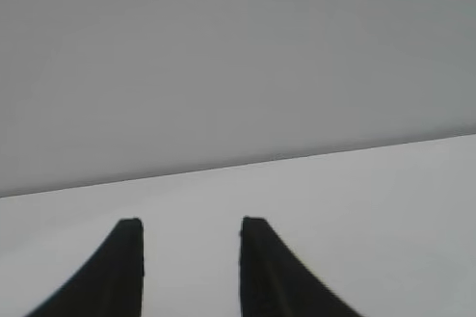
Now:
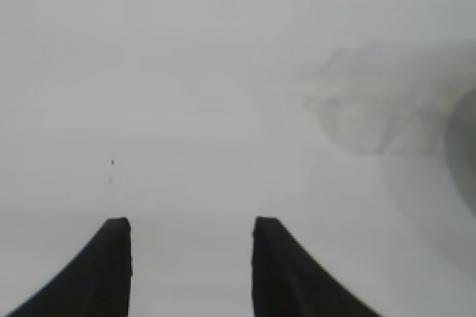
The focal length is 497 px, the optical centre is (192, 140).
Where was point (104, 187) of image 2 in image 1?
out of view
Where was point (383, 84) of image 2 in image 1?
out of view
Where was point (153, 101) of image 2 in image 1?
out of view
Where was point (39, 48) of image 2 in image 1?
out of view
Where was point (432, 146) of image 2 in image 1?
out of view
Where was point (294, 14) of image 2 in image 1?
out of view
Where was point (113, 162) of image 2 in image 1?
out of view
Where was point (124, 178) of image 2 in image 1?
out of view
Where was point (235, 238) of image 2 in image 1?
out of view
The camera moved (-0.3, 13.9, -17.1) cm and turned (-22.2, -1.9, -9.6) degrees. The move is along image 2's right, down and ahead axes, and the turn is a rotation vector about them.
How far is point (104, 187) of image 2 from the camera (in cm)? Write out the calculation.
In image 1: out of view, so can't triangulate
Estimated depth: about 39.6 cm
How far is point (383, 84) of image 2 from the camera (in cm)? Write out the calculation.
In image 1: out of view, so can't triangulate
Estimated depth: about 46.7 cm
